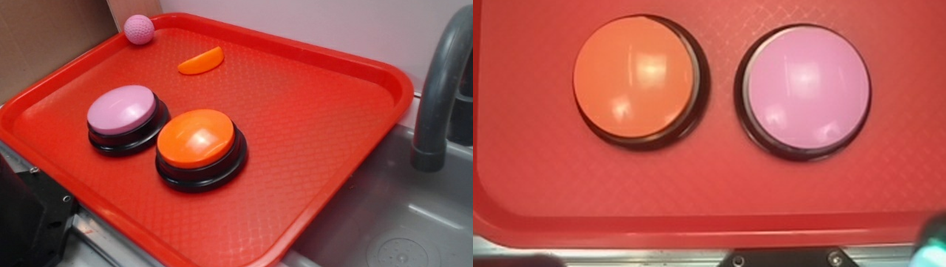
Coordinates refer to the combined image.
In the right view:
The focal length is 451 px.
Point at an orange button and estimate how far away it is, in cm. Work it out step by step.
Position in the image: (636, 76)
Edge pixels: (641, 16), (641, 146)
Size in pixels = 146 - 16 = 130 px
Real size ≈ 7.7 cm
Distance = focal length × real size / size in pixels = 451 × 7.7 / 130 = 26.7 cm
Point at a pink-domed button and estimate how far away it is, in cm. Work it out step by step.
Position in the image: (808, 90)
Edge pixels: (803, 25), (803, 159)
Size in pixels = 159 - 25 = 134 px
Real size ≈ 7.9 cm
Distance = focal length × real size / size in pixels = 451 × 7.9 / 134 = 26.6 cm
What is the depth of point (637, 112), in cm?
26.2
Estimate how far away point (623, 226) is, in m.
0.279
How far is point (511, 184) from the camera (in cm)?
29.1
